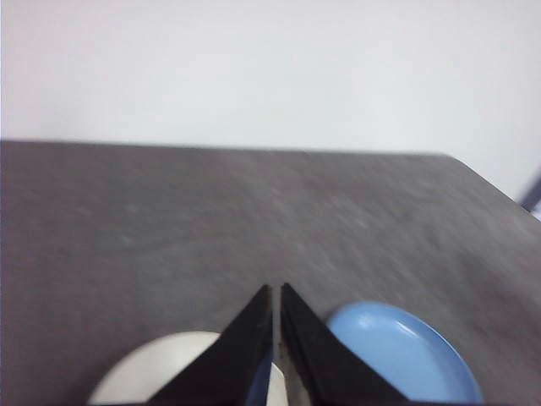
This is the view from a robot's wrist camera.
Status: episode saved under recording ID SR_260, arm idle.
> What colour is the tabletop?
Dark grey-brown
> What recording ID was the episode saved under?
The episode was saved under recording ID SR_260.
> Taking depth into account, what's the distance between pixel [16, 63] and pixel [232, 58]?
0.35 m
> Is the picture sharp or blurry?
Somewhat blurry
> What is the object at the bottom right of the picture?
It is a round plate or shallow dish.
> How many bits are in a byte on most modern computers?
Eight bits
> How far is the blue plate near [406, 356] to pixel [300, 311]?
0.46 m
> Depth of the blue plate near [406, 356] from the viewer?
0.50 m
